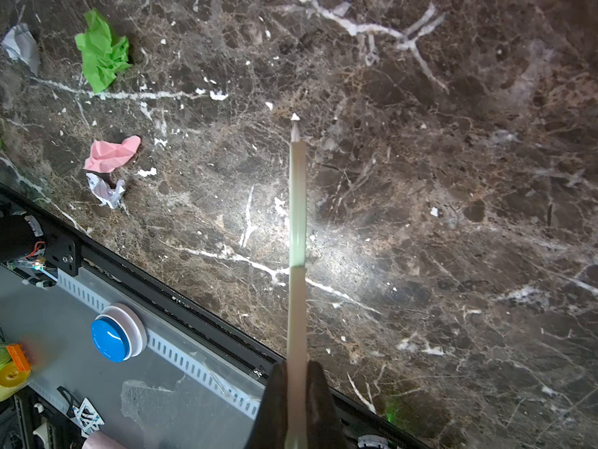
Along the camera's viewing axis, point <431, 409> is 0.270 m out.
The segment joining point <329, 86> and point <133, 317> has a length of 0.403 m.
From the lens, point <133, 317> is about 0.376 m away.
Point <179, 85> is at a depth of 0.270 m.
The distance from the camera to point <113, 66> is 0.279 m.
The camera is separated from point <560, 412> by 0.230 m.
